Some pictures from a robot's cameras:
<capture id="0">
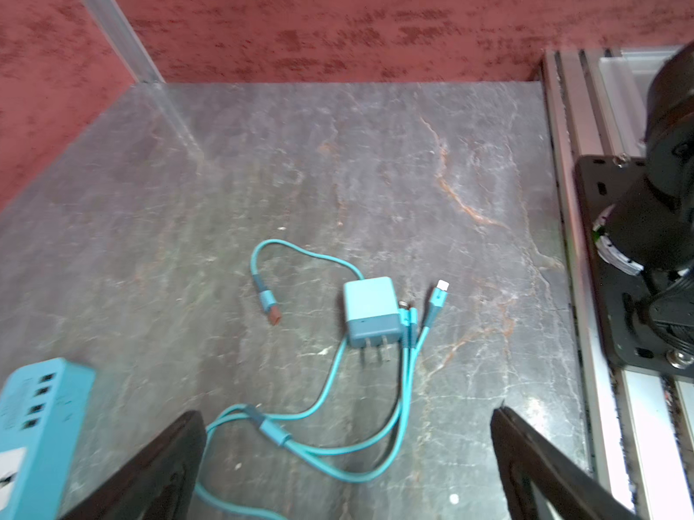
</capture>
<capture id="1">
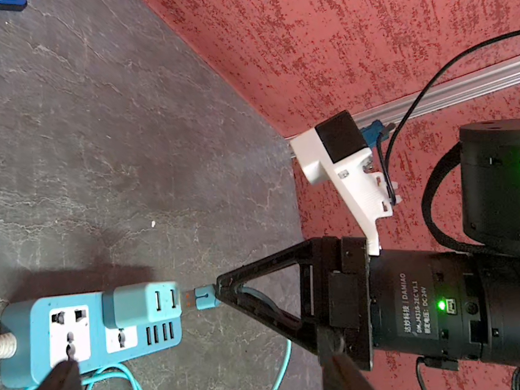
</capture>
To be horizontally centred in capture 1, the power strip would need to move right.
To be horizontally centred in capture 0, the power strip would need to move right.
